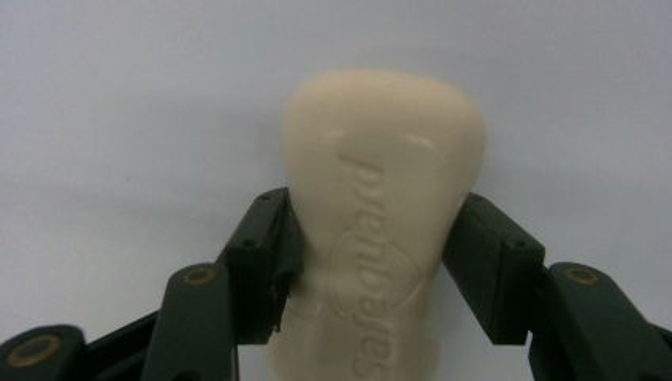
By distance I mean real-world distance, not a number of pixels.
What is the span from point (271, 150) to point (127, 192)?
0.051 meters

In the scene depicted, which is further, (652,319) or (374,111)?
(652,319)

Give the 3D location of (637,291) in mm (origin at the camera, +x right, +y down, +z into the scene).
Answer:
(105, 35, 119)

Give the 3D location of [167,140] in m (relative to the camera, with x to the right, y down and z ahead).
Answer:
(-0.054, -0.016, 0.109)

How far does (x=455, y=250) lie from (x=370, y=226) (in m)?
0.025

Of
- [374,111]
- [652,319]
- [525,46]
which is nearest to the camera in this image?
[374,111]

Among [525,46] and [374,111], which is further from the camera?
[525,46]

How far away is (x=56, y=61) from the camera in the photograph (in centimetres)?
10.4

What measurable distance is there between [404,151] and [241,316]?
0.049m

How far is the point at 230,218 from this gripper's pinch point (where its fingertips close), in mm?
44

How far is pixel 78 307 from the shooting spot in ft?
0.413

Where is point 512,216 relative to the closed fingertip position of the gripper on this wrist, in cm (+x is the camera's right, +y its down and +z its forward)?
(5.0, 0.2, 0.1)

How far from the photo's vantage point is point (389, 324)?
0.081 m

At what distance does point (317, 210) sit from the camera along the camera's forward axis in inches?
3.08

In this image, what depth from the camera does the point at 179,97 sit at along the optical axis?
106mm

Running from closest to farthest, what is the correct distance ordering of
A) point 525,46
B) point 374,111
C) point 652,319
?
point 374,111 < point 525,46 < point 652,319

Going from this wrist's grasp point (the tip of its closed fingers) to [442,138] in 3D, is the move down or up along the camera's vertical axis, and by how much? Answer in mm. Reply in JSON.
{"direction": "up", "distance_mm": 17}

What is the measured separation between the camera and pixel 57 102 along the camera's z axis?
10.7 cm

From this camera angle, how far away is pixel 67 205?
0.116m

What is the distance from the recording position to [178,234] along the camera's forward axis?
118 millimetres

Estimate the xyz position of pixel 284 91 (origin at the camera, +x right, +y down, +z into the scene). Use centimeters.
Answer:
(-1.6, -3.0, 10.5)

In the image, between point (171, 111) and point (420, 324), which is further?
point (171, 111)

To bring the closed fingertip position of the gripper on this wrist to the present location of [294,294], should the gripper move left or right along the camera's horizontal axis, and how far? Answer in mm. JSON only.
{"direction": "left", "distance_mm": 19}

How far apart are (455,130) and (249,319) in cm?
5.9

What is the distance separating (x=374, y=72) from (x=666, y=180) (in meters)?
0.104

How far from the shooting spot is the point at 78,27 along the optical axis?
10.2cm

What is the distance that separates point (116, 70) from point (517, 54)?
12.0cm
